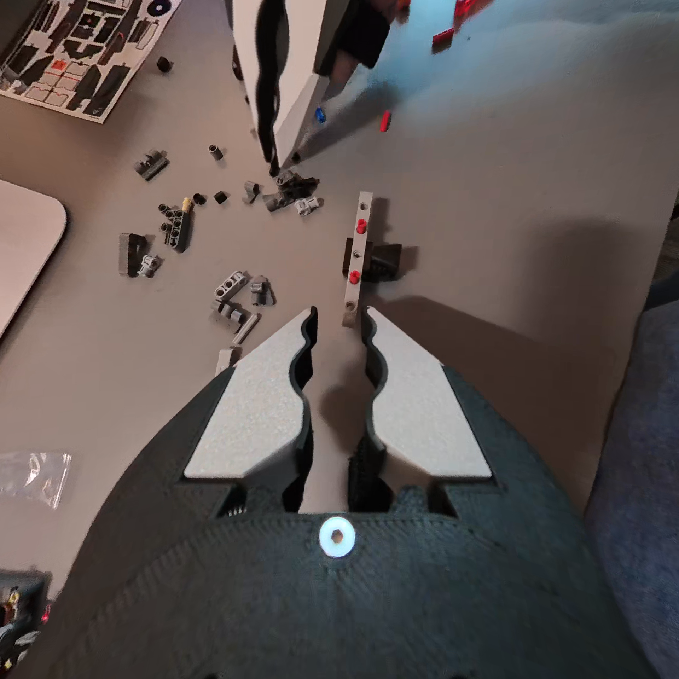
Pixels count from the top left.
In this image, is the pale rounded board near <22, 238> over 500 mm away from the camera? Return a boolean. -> false
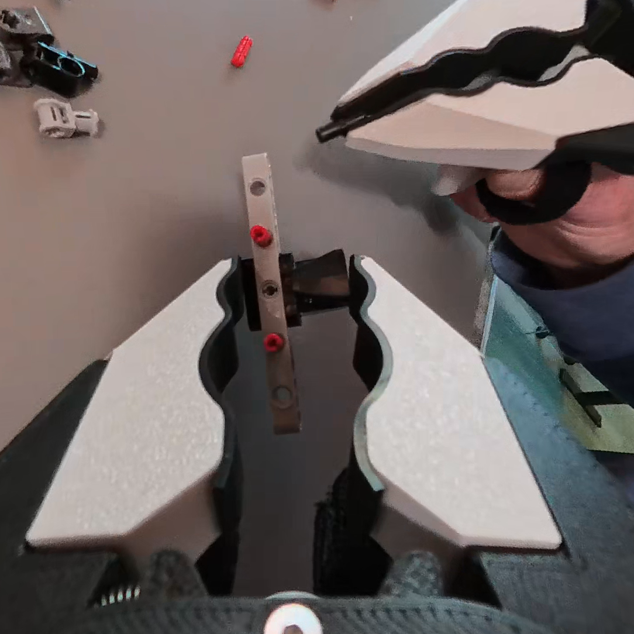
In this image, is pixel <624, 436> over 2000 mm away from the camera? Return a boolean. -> true
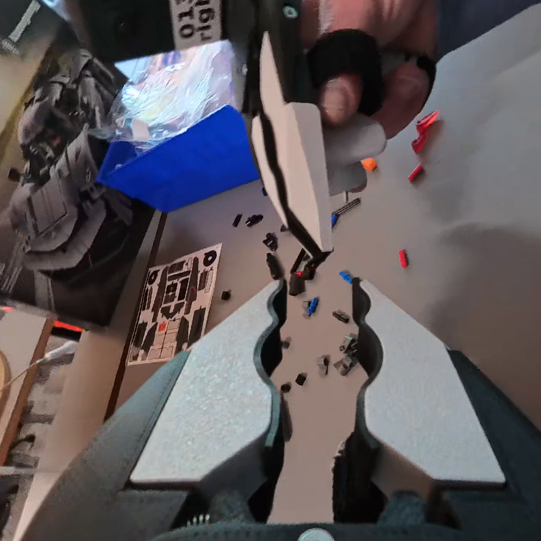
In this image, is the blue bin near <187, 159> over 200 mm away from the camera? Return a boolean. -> true
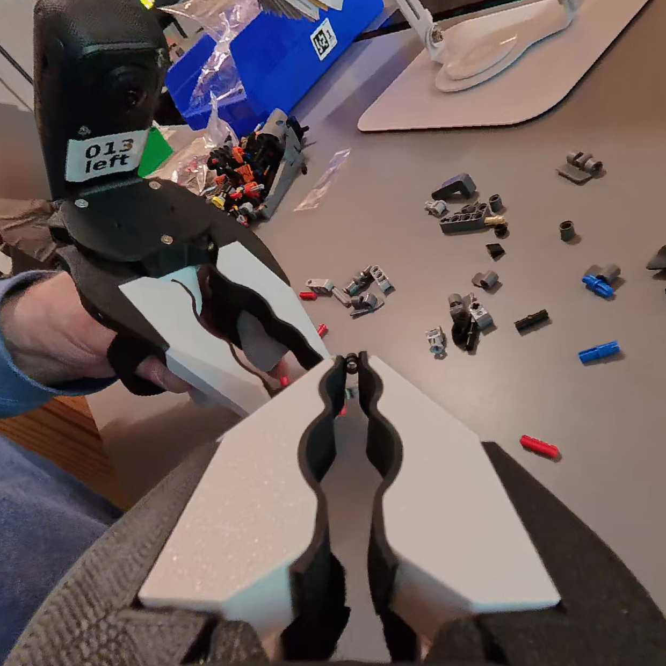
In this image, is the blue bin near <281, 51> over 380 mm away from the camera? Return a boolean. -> true
